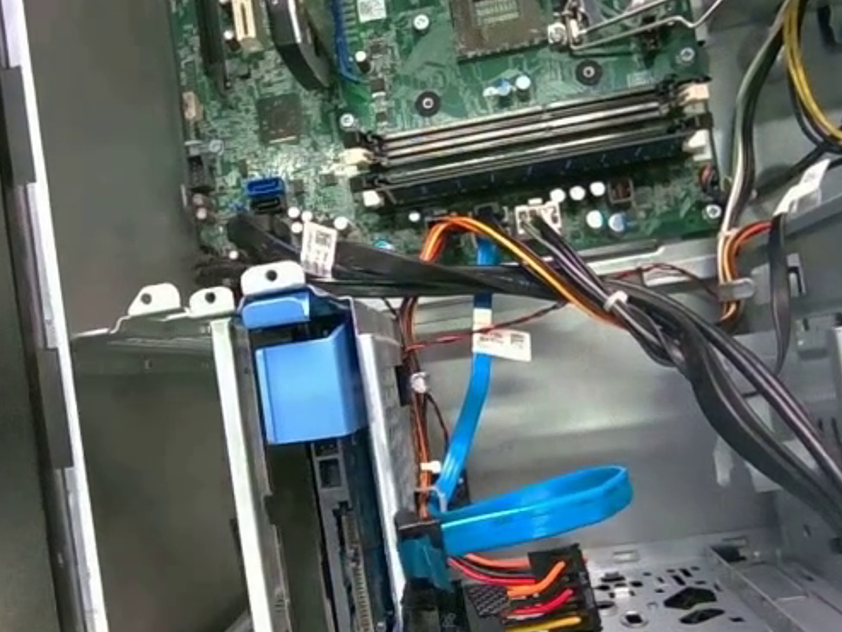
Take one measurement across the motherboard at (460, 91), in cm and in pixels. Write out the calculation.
Actual span ≈ 24.1 cm
Edge pixels: (181, 97), (705, 87)
Span in the image = √((705 − 181)² + (97 − 87)²) = 524 px
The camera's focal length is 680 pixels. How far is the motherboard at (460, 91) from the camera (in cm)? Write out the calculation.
Depth = focal length × actual span / span in the image = 680 × 24.1 / 524 = 31.3 cm
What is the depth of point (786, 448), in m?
0.20
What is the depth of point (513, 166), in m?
0.28
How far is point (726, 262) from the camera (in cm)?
28.3
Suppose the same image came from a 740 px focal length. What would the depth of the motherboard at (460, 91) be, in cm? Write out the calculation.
Depth = focal length × actual span / span in the image = 740 × 24.1 / 524 = 34.0 cm
